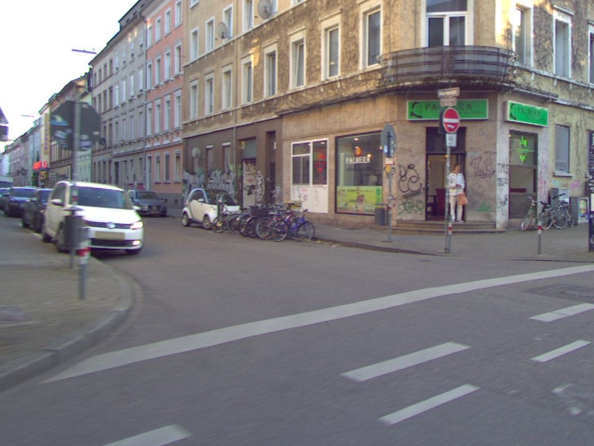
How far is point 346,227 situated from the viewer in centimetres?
1919

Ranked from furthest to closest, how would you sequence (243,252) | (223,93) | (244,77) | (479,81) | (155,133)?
(155,133) > (223,93) > (244,77) > (479,81) > (243,252)

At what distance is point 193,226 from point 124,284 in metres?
12.9

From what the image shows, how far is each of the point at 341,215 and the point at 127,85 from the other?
3329 cm

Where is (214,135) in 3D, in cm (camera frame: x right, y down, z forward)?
(-456, -467, 3108)

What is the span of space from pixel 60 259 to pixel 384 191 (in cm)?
1040

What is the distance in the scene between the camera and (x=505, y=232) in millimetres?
16490

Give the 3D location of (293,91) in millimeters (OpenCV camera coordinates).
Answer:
(-151, -5348, 23408)

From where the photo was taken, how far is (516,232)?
16288 mm

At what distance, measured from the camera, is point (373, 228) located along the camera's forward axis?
735 inches

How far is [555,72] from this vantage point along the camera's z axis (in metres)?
19.0

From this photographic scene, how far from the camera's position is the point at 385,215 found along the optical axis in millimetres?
15722

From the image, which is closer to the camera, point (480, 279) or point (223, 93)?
point (480, 279)

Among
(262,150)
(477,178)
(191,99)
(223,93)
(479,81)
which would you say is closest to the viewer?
(479,81)

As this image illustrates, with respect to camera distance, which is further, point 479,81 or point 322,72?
point 322,72

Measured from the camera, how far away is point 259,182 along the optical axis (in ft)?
86.7

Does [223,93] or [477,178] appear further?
[223,93]

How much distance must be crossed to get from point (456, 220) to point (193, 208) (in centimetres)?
1044

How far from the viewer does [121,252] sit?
1389cm

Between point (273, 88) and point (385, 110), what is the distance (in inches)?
362

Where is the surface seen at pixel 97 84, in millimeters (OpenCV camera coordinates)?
(-20485, -13780, 57902)

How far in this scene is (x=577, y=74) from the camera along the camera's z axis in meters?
20.1

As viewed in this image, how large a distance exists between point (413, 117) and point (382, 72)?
1.75 metres
